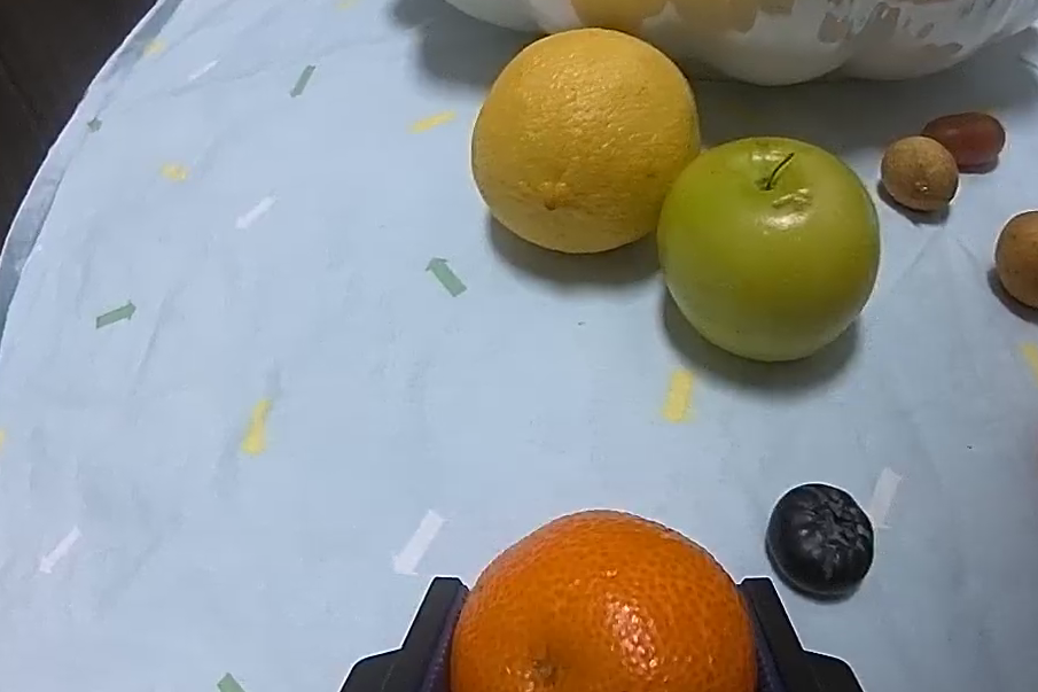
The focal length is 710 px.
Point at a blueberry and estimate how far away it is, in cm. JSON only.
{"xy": [821, 539], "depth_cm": 12.3}
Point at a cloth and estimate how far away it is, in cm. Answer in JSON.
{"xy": [260, 379], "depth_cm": 15.7}
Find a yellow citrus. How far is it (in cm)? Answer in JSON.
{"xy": [585, 131], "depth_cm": 13.8}
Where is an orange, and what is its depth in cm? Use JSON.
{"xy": [605, 643], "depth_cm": 8.7}
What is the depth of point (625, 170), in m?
0.14
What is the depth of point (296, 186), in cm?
19.1
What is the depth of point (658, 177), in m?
0.15
